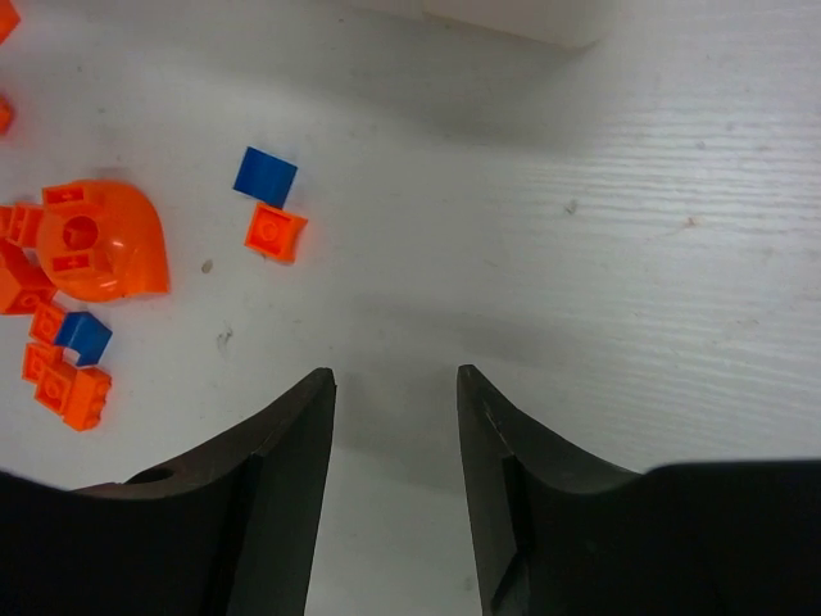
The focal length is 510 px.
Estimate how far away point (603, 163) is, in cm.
14.7
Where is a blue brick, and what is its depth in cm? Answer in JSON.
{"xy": [266, 176], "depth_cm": 17.1}
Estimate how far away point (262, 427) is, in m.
0.097
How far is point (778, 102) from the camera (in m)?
0.134
